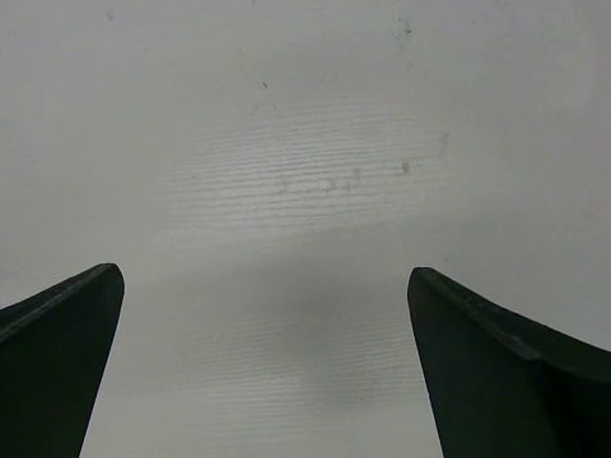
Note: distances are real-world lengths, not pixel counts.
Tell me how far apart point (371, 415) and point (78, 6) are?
327 mm

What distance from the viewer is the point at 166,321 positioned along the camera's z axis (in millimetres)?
319

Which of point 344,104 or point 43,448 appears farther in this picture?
point 344,104

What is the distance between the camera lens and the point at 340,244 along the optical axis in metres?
0.314

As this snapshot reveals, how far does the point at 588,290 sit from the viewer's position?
0.309m

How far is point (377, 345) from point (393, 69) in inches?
6.80

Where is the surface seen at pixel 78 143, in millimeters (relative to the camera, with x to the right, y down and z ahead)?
(-150, -57, 320)

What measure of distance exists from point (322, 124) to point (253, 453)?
214mm

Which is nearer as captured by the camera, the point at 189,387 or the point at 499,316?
the point at 499,316

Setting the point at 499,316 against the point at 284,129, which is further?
the point at 284,129

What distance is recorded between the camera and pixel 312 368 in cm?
31.6

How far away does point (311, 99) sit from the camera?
31.3 centimetres

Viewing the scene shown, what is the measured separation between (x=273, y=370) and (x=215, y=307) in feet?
0.178

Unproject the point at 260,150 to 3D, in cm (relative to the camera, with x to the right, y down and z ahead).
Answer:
(-2.9, -5.0, 31.5)

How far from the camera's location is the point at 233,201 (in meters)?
0.316

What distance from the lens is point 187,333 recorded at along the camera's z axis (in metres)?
0.319

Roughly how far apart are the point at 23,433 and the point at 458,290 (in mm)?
98

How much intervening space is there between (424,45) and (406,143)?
6.2 cm

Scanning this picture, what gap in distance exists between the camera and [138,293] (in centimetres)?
32.0

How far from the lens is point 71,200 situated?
32.0 cm

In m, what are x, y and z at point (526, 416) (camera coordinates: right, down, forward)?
(0.036, 0.030, 0.082)
